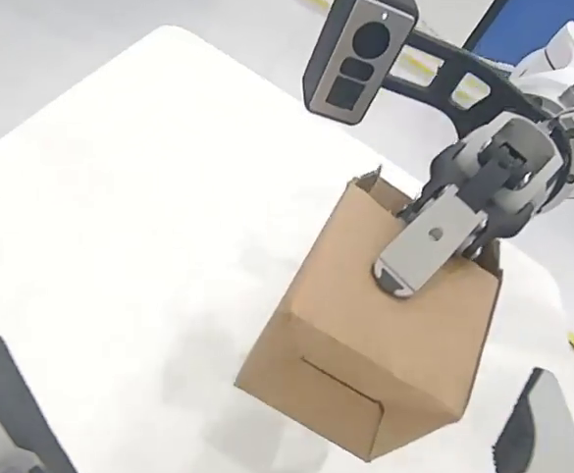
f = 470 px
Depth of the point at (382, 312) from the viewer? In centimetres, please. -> ~18 centimetres.
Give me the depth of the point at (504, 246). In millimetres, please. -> ~637 millimetres.
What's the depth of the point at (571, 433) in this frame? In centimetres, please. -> ~9 centimetres.
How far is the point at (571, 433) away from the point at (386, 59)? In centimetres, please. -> ~21 centimetres.
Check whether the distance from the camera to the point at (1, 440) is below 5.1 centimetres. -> No.
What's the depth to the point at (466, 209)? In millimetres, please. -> ~195 millimetres.
